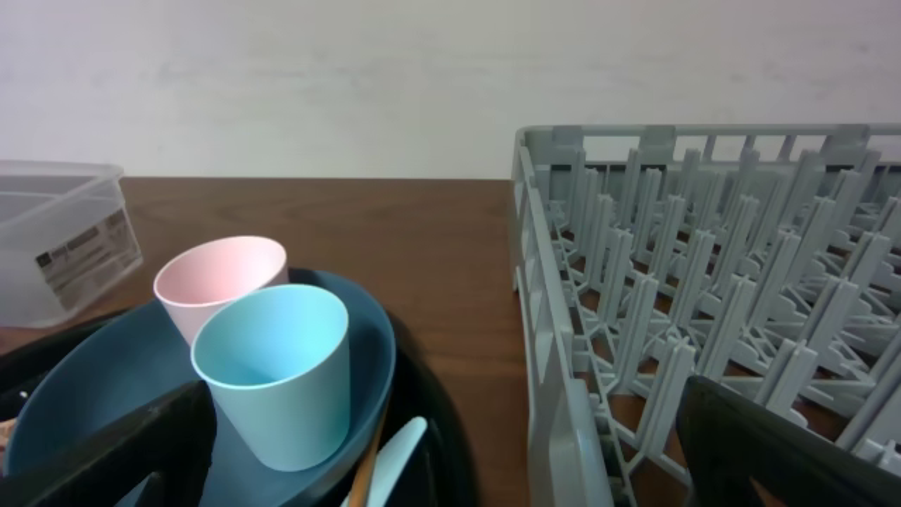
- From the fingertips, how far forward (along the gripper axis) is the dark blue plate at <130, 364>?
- ~0.159 m
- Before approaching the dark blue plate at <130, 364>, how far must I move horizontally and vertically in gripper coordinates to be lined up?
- 0.203 m to the left, then 0.114 m down
